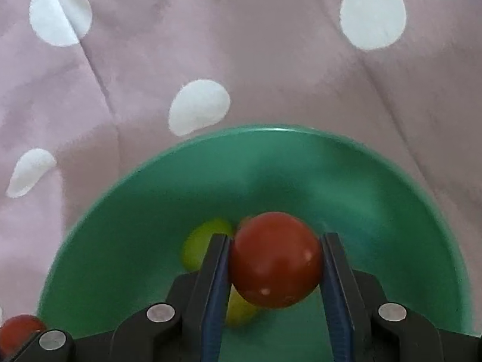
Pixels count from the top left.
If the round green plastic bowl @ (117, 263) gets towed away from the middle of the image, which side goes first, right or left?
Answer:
Left
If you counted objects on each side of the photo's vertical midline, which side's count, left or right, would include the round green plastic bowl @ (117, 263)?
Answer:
Left
